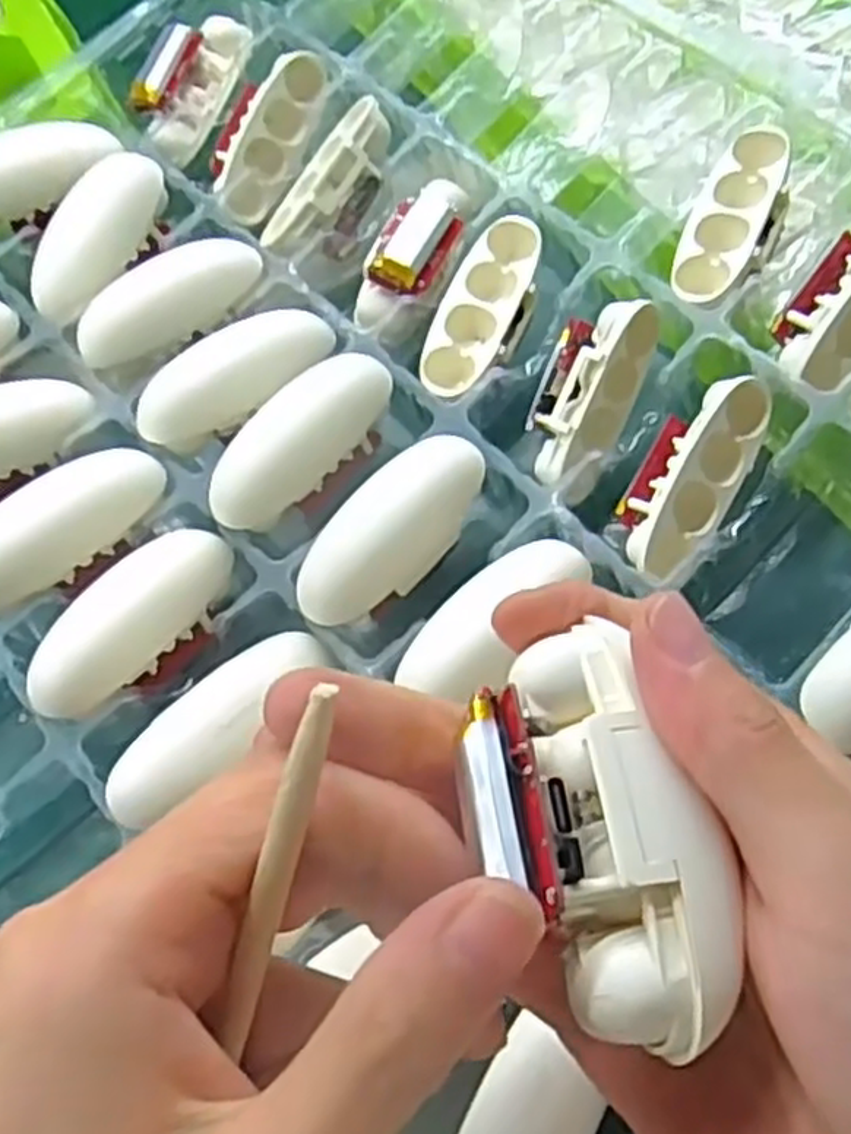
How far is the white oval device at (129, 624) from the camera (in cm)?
27.5
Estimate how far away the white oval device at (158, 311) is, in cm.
32.3
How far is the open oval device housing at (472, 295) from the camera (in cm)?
31.1
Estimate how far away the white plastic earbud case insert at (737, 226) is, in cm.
29.5
